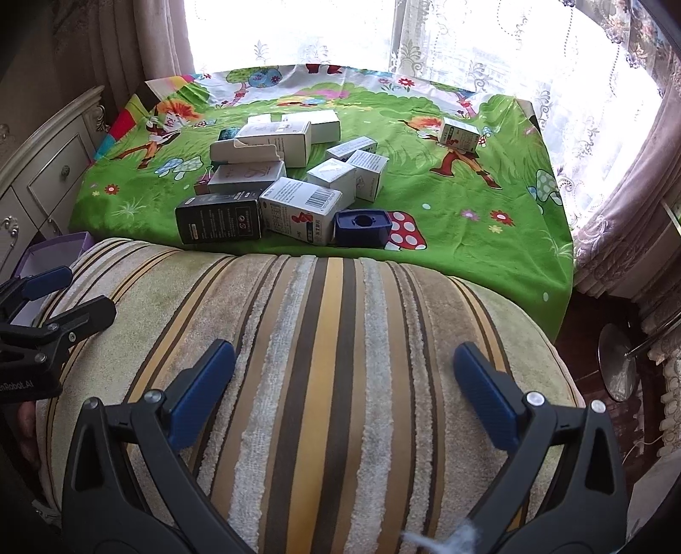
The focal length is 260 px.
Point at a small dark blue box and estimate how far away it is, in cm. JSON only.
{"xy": [361, 228], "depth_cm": 22.7}
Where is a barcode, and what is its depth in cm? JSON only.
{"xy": [319, 197], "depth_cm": 23.0}
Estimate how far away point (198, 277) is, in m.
0.160
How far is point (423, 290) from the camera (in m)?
0.153
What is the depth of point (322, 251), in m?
0.228
